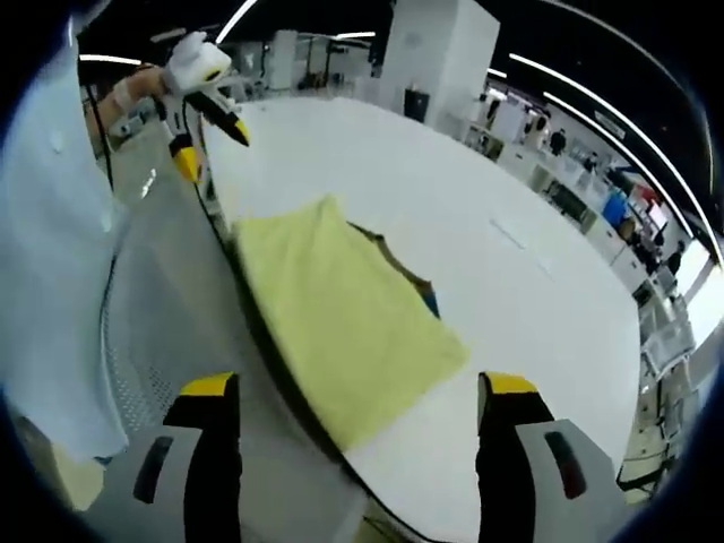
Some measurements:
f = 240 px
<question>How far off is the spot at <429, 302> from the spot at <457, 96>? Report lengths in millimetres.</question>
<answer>~3084 millimetres</answer>
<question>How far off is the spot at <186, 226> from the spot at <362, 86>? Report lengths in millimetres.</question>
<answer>~3410 millimetres</answer>
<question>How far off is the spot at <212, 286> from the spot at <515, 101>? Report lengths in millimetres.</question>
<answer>~5569 millimetres</answer>
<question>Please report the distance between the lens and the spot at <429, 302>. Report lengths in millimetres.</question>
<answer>339 millimetres from the camera.</answer>
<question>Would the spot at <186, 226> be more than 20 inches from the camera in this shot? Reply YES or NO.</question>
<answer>NO</answer>
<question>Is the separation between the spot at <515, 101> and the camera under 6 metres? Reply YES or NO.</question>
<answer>YES</answer>
